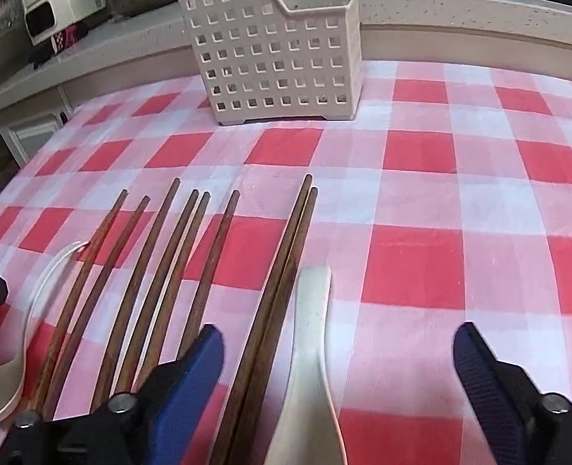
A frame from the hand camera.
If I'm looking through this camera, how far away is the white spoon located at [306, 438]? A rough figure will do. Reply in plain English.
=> The range from the camera to the white spoon located at [306, 438] is 5 in.
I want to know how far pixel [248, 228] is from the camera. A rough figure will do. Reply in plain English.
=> Seen from the camera, pixel [248, 228] lies at a depth of 10 in.
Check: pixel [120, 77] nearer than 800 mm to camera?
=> yes
